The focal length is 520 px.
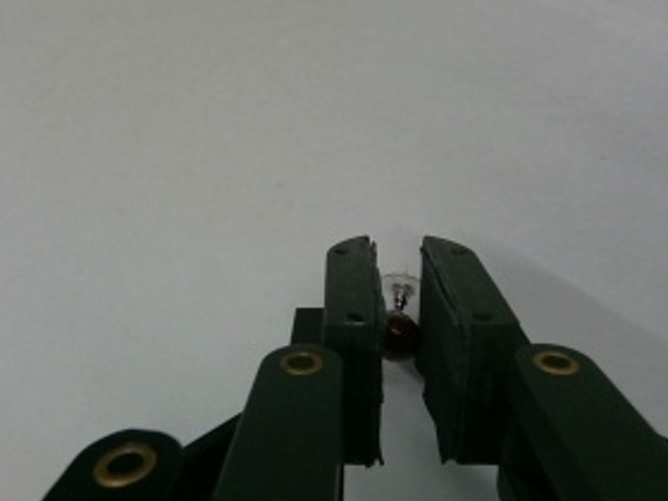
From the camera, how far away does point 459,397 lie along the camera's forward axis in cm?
7.4

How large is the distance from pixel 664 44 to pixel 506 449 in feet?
0.432

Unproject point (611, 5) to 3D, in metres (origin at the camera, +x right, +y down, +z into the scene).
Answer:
(0.084, -0.074, 0.153)

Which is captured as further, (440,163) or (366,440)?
(440,163)

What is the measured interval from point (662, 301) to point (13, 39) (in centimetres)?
23.4

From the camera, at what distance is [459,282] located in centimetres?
8.3

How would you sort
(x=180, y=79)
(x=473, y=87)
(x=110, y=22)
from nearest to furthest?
(x=473, y=87) < (x=180, y=79) < (x=110, y=22)

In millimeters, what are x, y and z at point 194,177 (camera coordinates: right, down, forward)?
(-41, -21, 154)

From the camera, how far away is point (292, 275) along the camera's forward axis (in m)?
0.133

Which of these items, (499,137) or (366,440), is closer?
(366,440)

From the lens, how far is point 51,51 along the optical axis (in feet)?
0.633

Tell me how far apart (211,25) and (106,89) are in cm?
4.2

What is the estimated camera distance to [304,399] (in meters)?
0.063

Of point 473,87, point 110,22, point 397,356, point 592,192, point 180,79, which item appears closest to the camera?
point 397,356

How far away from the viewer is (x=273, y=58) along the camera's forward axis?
16.9 cm

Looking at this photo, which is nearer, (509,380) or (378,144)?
(509,380)

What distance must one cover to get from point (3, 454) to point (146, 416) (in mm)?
37

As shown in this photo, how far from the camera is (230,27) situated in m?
0.180

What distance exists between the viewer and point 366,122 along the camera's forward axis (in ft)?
0.494

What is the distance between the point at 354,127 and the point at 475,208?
0.143 feet

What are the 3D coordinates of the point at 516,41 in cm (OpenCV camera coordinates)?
(5.5, -6.3, 15.3)

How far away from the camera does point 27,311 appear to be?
0.144 metres

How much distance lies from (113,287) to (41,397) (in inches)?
1.25
